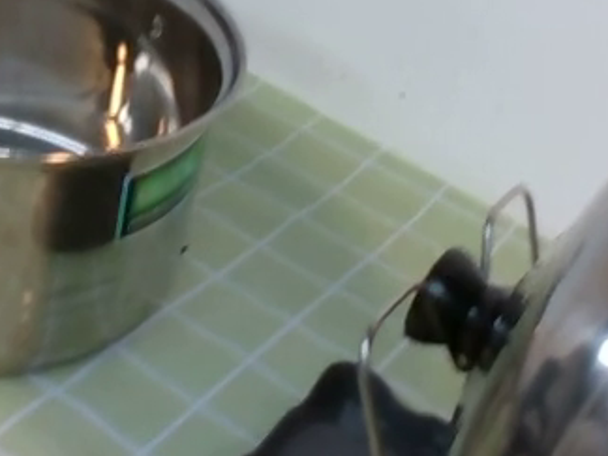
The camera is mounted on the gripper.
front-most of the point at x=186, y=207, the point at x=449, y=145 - The point at x=186, y=207
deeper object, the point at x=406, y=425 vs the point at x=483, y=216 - The point at x=483, y=216
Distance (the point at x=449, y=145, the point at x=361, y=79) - 7.1 cm
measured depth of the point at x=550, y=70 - 65.8 cm
